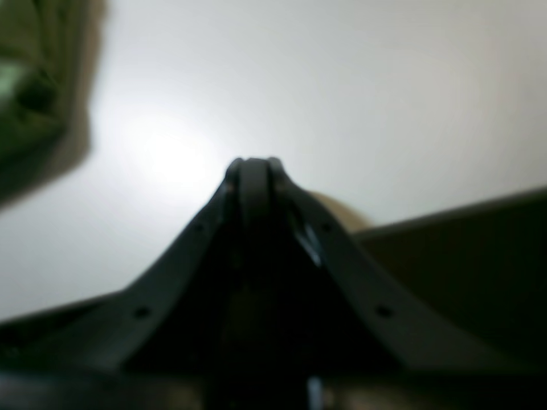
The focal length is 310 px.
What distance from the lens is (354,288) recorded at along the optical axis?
0.065 m

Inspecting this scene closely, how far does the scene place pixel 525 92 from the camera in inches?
4.66

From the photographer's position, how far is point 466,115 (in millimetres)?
124

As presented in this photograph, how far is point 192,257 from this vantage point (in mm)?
74

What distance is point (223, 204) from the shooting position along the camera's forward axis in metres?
0.089

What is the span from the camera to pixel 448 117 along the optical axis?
0.413 feet
